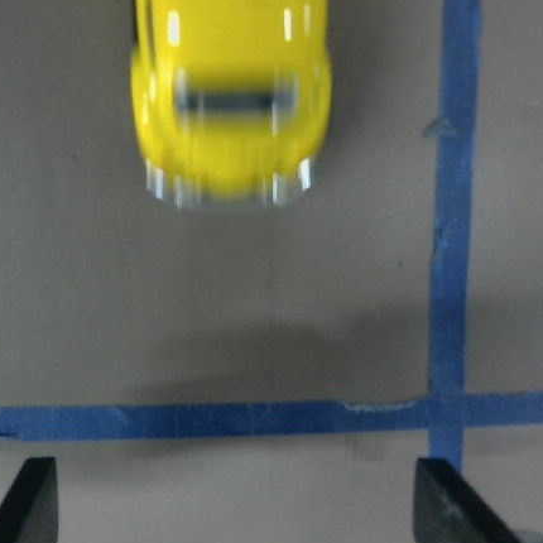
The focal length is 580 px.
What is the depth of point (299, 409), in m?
0.171
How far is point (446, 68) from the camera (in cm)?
15.7
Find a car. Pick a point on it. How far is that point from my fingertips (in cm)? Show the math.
Where the fingertips would meet: at (231, 470), depth ≈ 16.0 cm
Car: at (231, 68), depth ≈ 12.4 cm
Ahead = object depth − fingertip depth = 12.4 − 16.0 = -3.6 cm
Right of the fingertips ≈ -0.3 cm
Down from the fingertips ≈ -9.9 cm
Straight-line distance = √(ahead² + right² + down²) = √((-3.6)² + (-0.3)² + (-9.9)²) = 10.5 cm
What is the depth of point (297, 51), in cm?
12.5
